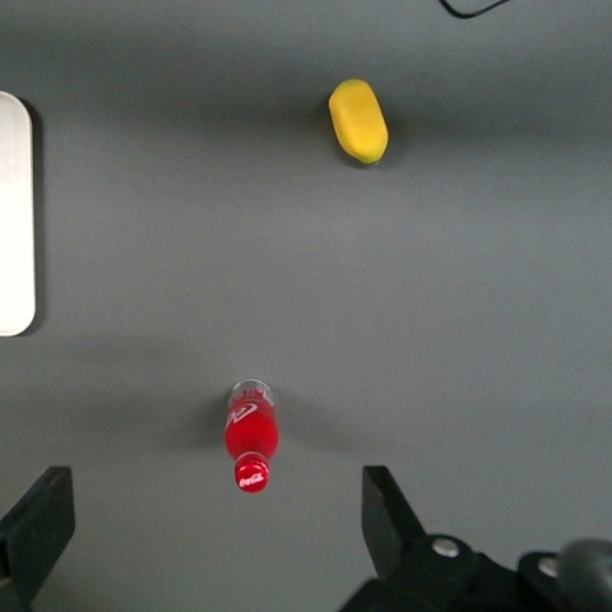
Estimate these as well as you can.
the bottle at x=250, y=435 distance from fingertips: 0.30m.
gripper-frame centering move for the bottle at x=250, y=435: Right by 0.01m, down by 0.10m.
